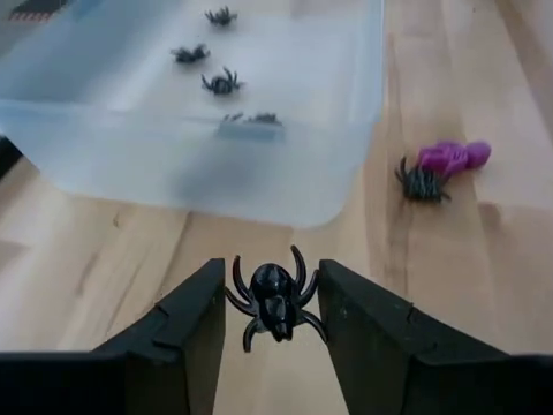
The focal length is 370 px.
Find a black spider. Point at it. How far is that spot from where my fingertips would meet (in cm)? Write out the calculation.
Where the fingertips would meet: pixel (274, 276), depth ~ 11.0 cm
Black spider: pixel (275, 300), depth ~ 10.8 cm
Forward = object depth - fingertip depth = 10.8 - 11.0 = -0.2 cm
Right of the fingertips ~ 0.0 cm
Down from the fingertips ~ 0.7 cm
Distance = sqrt(forward**2 + right**2 + down**2) = sqrt((-0.2)**2 + 0.0**2 + 0.7**2) = 0.7 cm
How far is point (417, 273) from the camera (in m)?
0.163
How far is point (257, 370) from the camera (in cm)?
14.4
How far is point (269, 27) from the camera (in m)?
0.320
